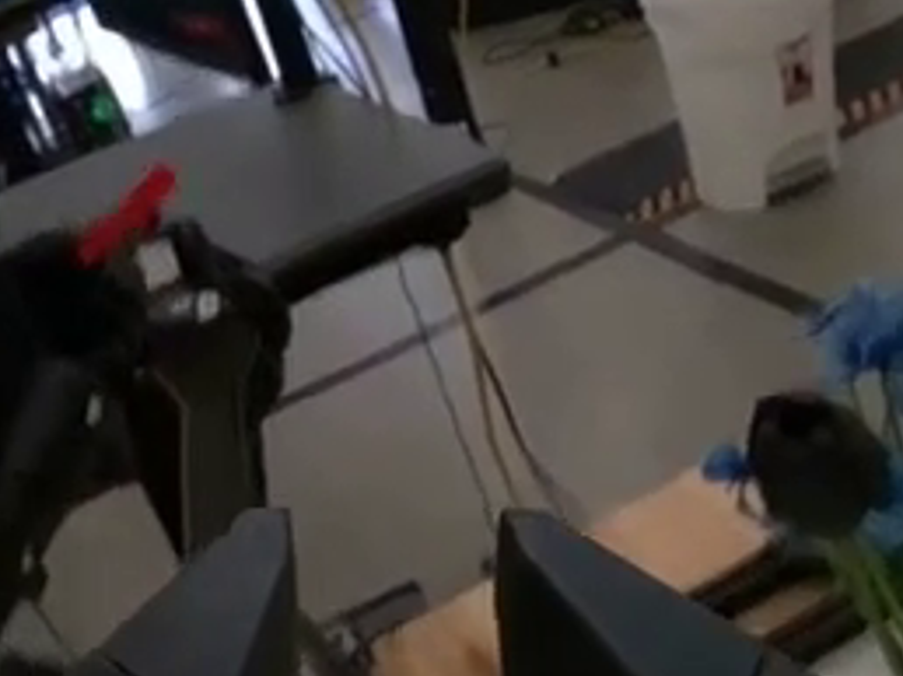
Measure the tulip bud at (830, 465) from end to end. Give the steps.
Actual size ≈ 3.5 cm
Edge pixels: (750, 465), (890, 465)
Size in the image = 890 - 750 = 140 px
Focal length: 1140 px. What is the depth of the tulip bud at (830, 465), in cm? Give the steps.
Distance from the camera = focal length · actual size / size in the image = 1140 · 3.5 / 140 = 28.5 cm
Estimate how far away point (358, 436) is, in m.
2.548
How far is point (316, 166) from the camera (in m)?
1.164
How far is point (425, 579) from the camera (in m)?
2.052
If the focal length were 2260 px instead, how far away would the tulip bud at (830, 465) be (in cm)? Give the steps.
Distance from the camera = focal length · actual size / size in the image = 2260 · 3.5 / 140 = 56.5 cm
